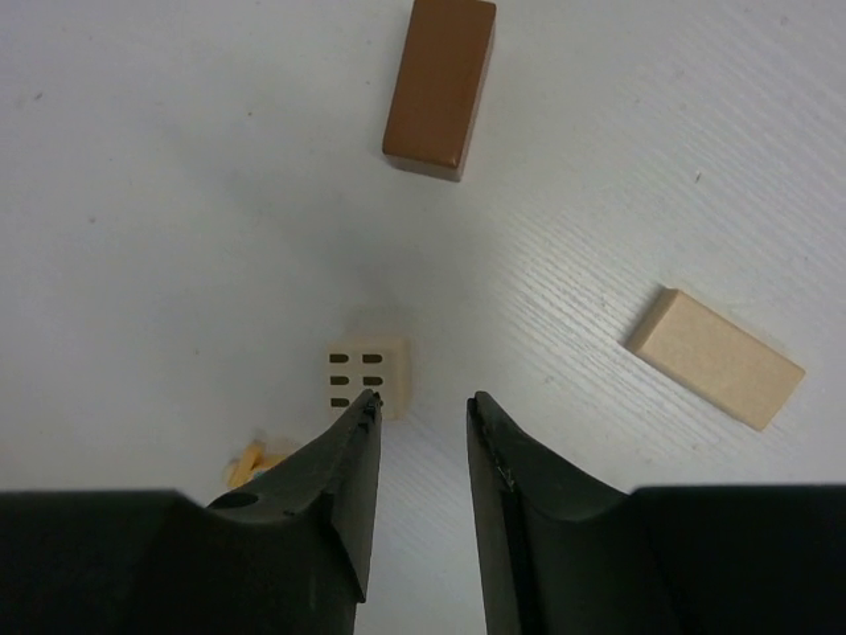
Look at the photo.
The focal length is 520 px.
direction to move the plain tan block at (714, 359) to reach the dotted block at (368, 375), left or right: left
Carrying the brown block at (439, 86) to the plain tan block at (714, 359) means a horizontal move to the right in the frame.
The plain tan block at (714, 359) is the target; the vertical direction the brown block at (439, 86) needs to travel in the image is down.
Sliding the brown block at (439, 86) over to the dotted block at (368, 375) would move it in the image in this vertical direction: down.
